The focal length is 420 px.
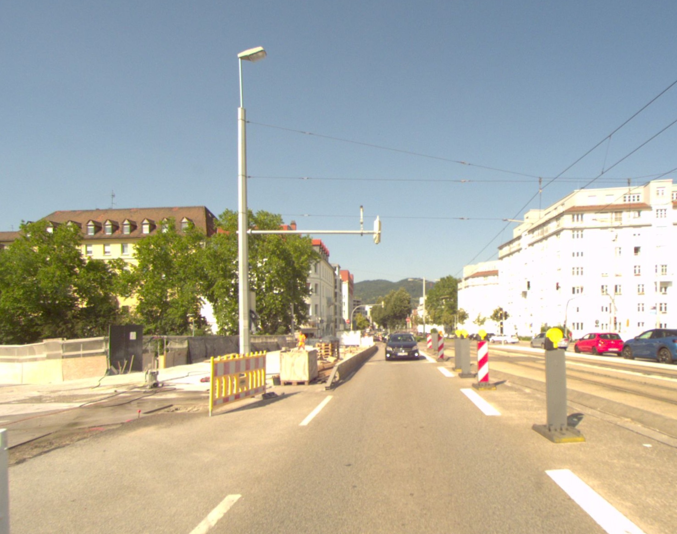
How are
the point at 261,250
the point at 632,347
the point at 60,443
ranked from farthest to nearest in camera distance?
the point at 261,250
the point at 632,347
the point at 60,443

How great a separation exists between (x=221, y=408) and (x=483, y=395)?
18.9 ft

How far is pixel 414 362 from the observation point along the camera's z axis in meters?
20.5

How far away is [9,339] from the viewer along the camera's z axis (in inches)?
2024

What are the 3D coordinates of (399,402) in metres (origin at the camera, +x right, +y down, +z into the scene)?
(1.41, 3.04, 8.97)

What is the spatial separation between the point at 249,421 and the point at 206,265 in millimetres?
41493

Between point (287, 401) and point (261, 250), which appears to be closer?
point (287, 401)

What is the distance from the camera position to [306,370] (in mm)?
11845

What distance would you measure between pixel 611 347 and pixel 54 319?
57736mm

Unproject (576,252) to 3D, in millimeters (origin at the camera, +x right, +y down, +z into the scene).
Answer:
(36360, -2384, 59852)

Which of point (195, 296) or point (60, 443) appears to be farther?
point (195, 296)

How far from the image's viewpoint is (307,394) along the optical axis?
11.1 m

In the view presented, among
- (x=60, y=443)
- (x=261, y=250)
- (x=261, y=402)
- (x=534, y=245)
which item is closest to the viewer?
(x=60, y=443)

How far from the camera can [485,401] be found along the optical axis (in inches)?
339

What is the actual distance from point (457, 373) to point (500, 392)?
14.6 feet

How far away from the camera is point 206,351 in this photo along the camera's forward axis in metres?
25.2

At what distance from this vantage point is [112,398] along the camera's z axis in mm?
12285

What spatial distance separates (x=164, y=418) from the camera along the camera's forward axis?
9.52 metres

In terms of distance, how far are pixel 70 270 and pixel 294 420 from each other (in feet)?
203

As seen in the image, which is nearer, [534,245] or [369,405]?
[369,405]

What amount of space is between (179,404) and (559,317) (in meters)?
64.0

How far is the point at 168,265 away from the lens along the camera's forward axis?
53405 millimetres

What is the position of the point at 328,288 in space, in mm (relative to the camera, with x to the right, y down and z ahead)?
(-1178, 4159, 77698)
